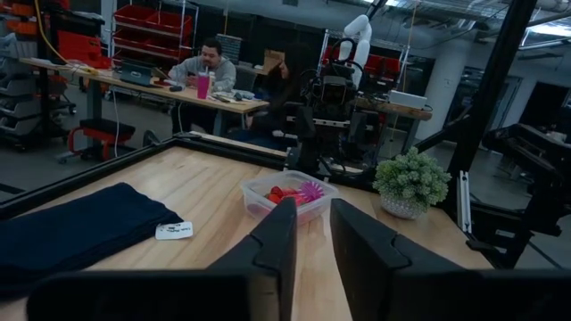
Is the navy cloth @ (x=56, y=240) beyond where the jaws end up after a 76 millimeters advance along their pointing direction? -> Yep
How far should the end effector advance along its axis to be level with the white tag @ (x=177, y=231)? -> 26.7 centimeters
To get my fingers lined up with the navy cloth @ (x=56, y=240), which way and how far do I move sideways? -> 28.5 centimeters left
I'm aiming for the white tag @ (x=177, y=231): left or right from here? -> Left
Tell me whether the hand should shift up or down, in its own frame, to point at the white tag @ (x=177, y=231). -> Down
